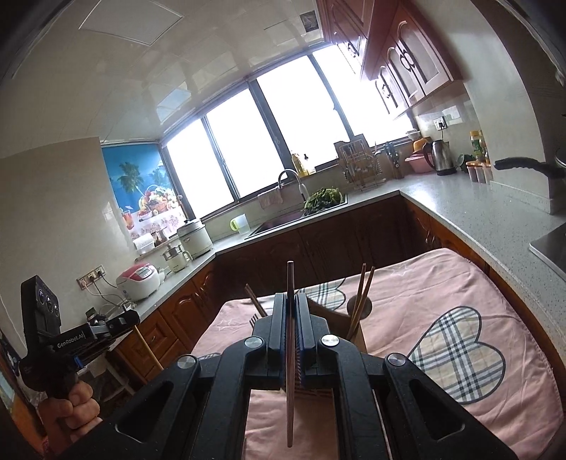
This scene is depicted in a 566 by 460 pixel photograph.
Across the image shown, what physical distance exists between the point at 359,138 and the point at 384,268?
1347mm

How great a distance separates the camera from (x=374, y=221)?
129.7 cm

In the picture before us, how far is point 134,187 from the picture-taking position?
5.836 ft

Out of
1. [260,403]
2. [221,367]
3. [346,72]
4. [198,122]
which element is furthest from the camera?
[198,122]

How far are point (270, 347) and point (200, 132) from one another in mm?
2620

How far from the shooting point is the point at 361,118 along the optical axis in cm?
172.1

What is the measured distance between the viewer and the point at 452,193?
747 mm

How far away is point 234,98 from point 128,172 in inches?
53.54

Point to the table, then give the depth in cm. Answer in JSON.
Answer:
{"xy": [460, 301], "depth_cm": 32.7}

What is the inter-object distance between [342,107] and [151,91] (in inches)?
68.28

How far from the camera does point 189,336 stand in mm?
1201

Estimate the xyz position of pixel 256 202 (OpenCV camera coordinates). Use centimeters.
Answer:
(-30.0, -38.7, 204.4)

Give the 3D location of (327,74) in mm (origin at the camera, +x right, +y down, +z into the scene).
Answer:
(382, -1637, 1625)

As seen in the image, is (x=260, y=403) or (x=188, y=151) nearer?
(x=260, y=403)

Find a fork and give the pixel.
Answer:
(254, 320)

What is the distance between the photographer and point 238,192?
229.5cm

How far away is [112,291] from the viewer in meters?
1.205

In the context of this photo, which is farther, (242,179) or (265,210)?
(242,179)

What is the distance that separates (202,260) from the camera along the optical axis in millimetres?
1639

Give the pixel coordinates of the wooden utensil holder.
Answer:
[329,315]
